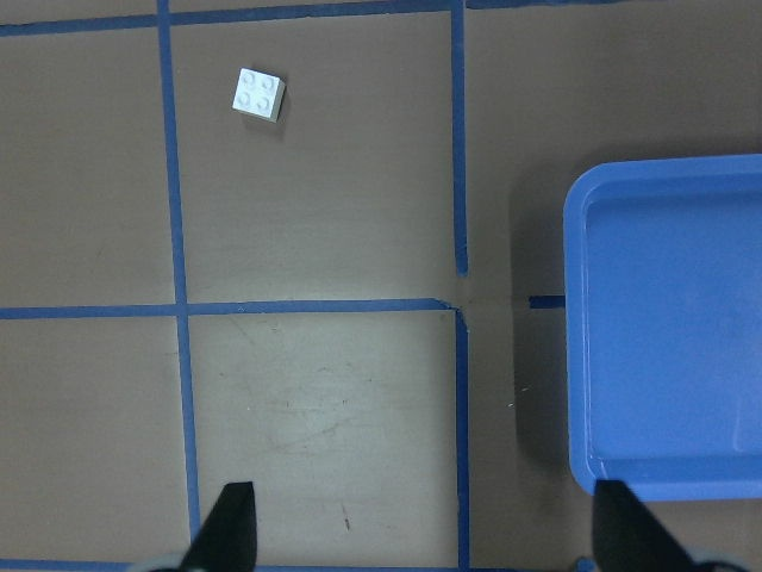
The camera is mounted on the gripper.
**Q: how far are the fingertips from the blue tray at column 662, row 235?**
36.8 cm

